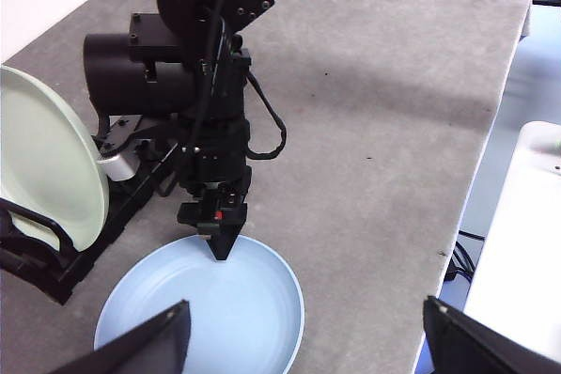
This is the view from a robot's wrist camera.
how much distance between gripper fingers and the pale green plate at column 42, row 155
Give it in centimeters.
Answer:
43.8 centimeters
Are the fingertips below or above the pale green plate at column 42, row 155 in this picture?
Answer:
below
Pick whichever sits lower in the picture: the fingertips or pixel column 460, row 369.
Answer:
pixel column 460, row 369
